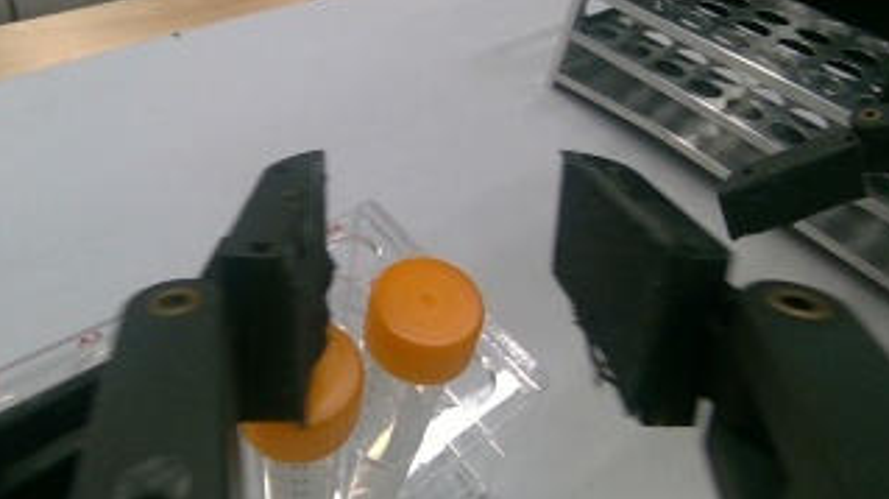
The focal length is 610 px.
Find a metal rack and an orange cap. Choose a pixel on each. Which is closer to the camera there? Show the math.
Metal rack: pixel (762, 79), depth ≈ 29.1 cm
Orange cap: pixel (424, 313), depth ≈ 10.4 cm
Depths: 10.4 < 29.1
Closer: orange cap
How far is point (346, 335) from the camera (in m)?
0.096
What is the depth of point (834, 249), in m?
0.290
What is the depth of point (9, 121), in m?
0.313
